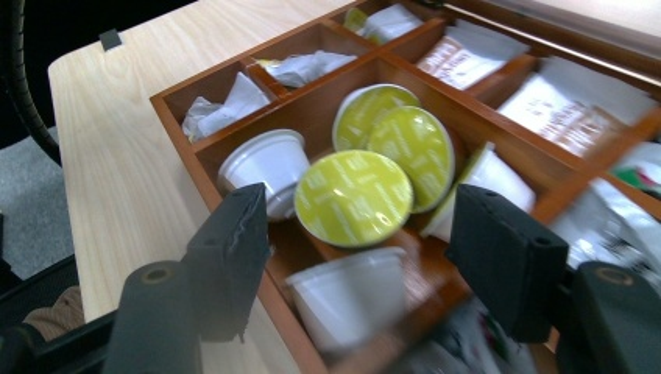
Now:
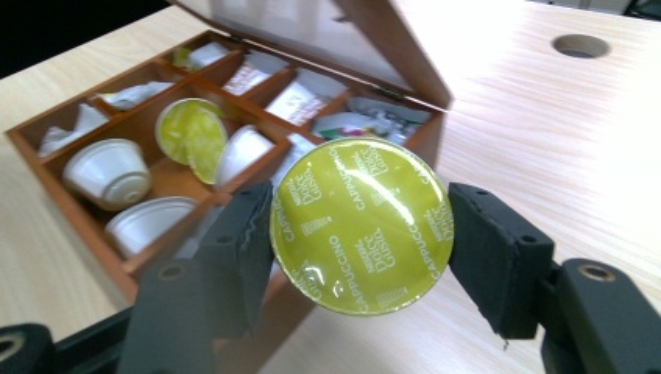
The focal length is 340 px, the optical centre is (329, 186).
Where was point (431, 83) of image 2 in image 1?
out of view
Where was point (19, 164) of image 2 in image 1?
[152, 130]
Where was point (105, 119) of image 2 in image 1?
[266, 97]
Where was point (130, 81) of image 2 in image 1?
[291, 47]
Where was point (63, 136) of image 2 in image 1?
[210, 109]
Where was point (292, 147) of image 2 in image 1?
[583, 199]
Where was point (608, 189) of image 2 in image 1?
out of view
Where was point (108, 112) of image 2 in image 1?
[270, 89]
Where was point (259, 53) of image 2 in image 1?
[472, 27]
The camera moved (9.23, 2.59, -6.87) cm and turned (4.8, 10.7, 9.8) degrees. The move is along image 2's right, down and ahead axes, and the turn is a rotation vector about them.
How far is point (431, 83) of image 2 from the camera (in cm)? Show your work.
Same point in image 1: out of view, so can't triangulate
Depth by eye ≈ 19.0 cm
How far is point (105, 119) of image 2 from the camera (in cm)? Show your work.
Same point in image 1: (266, 97)
Lens distortion: small
With the camera's turn undone = (266, 97) rotated by (-4.8, -10.7, -9.8) degrees = (186, 141)
Parallax in x = 186 - 105 = 81 px
Pixels from centre = 186 - 329 = -143 px
Depth = (focal length × move right - pixels from centre × move ahead) / parallax = (340 × 9.23 - (-143) × (-6.87)) / 81 = (3138.2 - 982.41) / 81 = 2155.79 / 81 = 26.6 cm
